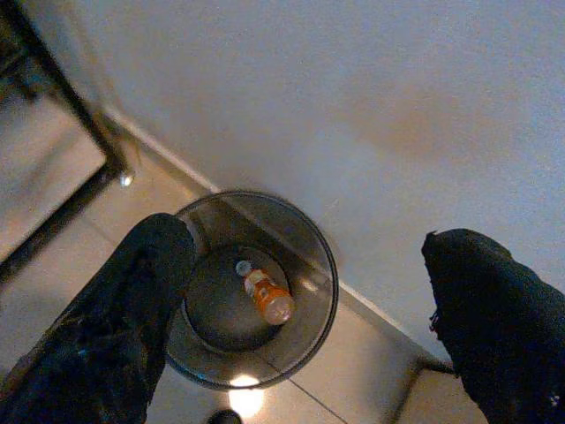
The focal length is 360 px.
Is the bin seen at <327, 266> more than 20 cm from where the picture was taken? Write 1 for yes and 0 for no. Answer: 1
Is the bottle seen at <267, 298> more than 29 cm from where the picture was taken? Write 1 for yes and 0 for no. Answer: 1
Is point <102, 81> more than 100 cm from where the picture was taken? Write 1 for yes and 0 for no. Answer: 0
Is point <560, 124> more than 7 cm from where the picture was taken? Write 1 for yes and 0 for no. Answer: 1
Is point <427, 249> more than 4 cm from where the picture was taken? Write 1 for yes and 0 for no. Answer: 1
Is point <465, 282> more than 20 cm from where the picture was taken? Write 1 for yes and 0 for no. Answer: 0
